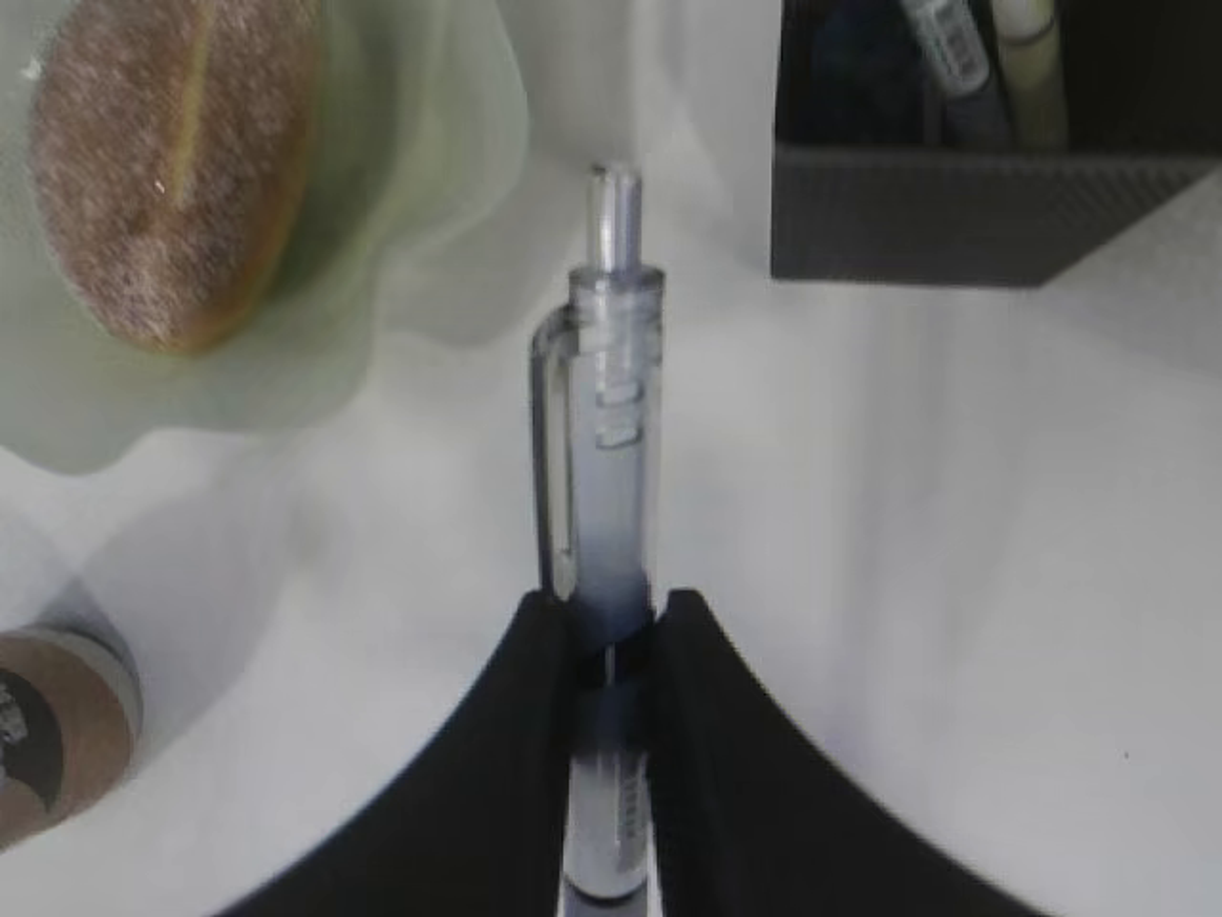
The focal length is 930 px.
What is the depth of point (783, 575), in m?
0.261
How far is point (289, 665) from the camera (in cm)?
28.6
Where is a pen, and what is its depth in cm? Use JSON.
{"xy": [596, 352], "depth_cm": 10.2}
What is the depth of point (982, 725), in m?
0.250
